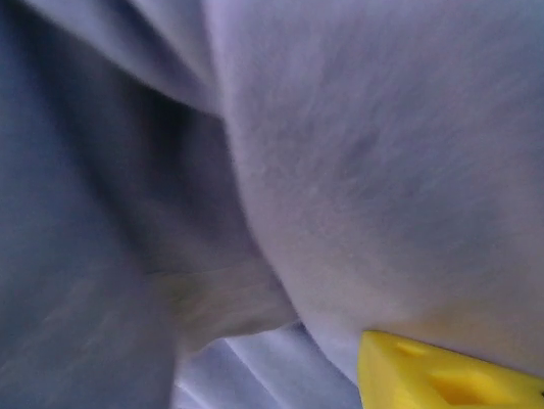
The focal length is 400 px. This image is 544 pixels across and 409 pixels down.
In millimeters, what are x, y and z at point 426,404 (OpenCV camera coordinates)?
(23, 30, 62)

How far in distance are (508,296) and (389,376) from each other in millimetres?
25

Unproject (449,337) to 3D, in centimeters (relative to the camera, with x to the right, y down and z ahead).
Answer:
(3.5, 2.6, 8.1)

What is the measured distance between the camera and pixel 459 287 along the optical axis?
74 millimetres

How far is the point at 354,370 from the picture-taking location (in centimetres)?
10.2

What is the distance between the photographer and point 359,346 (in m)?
0.09

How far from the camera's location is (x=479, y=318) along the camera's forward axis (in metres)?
0.08

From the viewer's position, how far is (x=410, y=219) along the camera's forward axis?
0.07m

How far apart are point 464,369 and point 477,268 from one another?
0.02m

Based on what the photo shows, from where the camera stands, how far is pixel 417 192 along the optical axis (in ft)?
0.23

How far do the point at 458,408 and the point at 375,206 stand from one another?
0.112ft

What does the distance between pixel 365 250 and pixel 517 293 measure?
26mm

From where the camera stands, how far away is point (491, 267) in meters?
0.07

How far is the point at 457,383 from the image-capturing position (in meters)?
0.07

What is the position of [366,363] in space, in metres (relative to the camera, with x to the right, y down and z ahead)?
(0.020, 0.034, 0.086)

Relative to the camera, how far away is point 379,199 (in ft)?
0.24
